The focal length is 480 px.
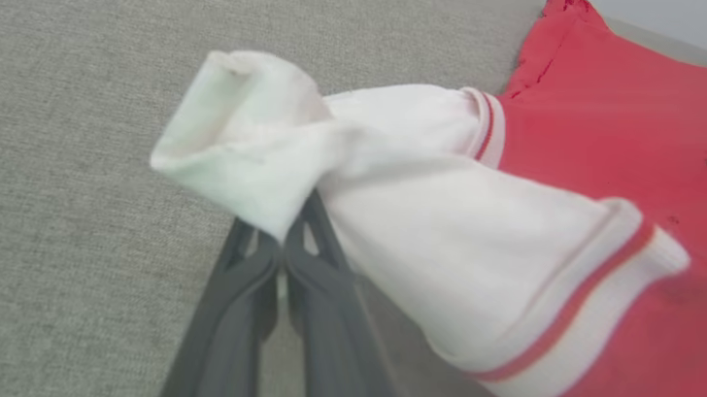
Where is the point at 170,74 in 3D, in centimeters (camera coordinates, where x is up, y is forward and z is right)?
(5.7, 20.6, -8.3)

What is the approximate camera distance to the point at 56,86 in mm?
182

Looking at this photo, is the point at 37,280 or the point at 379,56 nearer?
the point at 37,280

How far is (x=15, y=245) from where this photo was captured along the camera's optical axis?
0.471 ft

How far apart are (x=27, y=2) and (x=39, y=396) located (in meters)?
0.187

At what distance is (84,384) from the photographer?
13.2 cm

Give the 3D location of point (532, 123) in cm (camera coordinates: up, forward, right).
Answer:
(4.0, 25.8, 9.4)

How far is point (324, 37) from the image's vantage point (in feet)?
0.858

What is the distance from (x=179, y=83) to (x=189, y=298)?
0.334ft

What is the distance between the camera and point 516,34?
1.118 ft

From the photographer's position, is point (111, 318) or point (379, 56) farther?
point (379, 56)

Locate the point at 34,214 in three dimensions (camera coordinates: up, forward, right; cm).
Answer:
(-0.6, 15.1, -10.8)

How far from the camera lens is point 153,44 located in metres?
0.215

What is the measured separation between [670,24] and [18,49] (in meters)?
0.760

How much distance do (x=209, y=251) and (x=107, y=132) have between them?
6.6cm

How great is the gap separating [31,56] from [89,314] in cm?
12.3

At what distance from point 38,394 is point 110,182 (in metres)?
0.072

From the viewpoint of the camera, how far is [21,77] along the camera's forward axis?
180mm

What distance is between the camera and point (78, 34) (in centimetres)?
20.5

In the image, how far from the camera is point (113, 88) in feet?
0.626
